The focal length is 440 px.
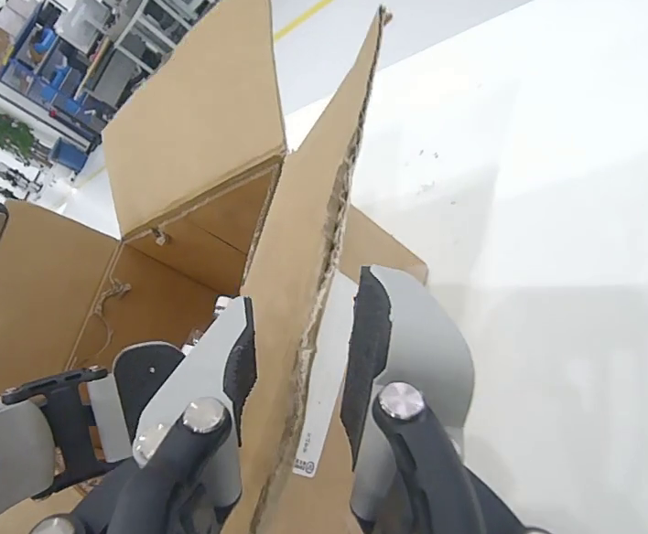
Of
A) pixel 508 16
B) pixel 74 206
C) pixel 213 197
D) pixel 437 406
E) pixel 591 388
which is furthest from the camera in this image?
pixel 74 206

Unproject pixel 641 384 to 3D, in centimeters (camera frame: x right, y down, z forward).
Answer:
(16.6, 6.1, 22.3)

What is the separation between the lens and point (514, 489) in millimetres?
241

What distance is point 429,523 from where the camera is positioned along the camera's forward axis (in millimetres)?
63

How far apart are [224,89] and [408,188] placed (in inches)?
7.66

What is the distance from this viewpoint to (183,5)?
14.926ft

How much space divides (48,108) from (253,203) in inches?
260.28

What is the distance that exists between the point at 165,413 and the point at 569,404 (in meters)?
0.237

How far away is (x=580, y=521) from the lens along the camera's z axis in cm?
21.2

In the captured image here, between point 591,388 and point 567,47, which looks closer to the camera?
point 591,388

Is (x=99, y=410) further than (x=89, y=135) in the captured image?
No

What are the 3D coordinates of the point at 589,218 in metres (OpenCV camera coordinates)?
(0.170, -0.031, 0.284)

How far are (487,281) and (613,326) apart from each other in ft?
0.294

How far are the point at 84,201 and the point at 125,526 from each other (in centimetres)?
582.6

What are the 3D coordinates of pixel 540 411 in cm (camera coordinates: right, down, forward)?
(12.7, 8.4, 25.3)

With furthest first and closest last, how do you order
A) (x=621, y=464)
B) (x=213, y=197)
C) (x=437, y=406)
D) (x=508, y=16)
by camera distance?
1. (x=508, y=16)
2. (x=213, y=197)
3. (x=621, y=464)
4. (x=437, y=406)

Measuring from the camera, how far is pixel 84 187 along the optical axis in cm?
546.2

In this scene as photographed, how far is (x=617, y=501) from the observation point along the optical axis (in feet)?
0.676

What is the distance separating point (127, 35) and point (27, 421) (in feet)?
18.474

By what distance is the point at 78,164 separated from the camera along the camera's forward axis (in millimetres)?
6021

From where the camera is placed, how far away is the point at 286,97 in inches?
90.49

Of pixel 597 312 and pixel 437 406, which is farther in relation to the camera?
pixel 597 312

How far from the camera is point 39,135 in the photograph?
597.4cm
